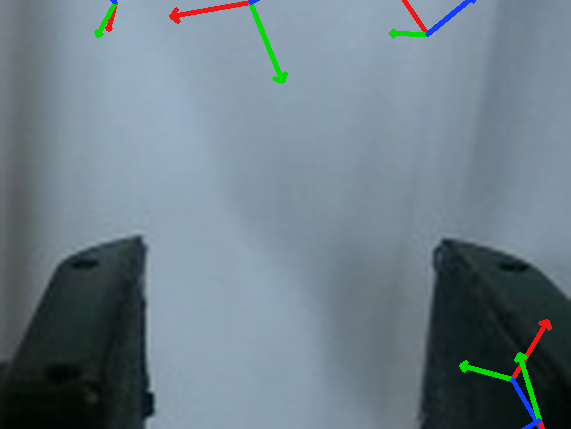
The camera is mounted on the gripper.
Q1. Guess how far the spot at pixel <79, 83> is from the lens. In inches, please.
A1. around 6.1 in

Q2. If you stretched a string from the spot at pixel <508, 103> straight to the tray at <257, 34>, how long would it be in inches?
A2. around 1.8 in

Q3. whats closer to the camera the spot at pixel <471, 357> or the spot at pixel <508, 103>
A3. the spot at pixel <471, 357>

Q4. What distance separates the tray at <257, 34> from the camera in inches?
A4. around 6.2 in

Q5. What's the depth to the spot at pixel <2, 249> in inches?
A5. around 6.3 in

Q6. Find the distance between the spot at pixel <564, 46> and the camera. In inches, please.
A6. around 6.3 in

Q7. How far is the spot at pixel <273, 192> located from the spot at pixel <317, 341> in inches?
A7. around 1.2 in

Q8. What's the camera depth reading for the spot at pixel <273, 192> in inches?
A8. around 6.4 in

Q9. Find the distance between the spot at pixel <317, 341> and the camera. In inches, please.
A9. around 6.6 in

